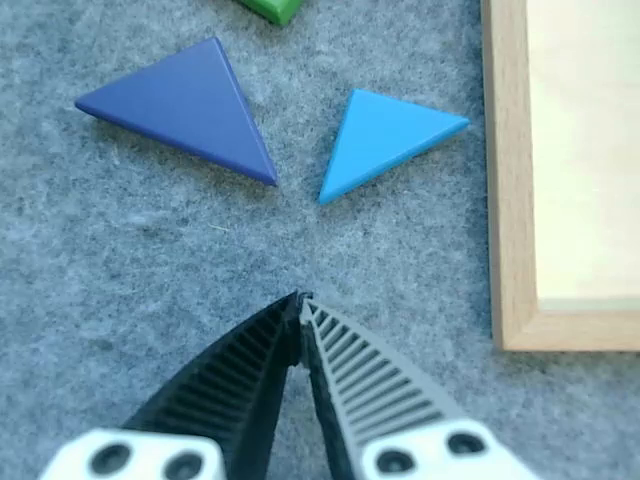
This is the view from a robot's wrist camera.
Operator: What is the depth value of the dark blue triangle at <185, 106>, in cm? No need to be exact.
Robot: 13 cm
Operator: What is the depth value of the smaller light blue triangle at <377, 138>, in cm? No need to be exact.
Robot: 13 cm
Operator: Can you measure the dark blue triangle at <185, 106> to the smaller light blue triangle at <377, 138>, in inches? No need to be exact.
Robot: 2 in
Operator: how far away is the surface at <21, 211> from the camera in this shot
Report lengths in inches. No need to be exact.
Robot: 6 in
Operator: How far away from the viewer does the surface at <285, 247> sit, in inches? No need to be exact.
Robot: 5 in
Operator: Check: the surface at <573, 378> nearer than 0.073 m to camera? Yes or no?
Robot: No
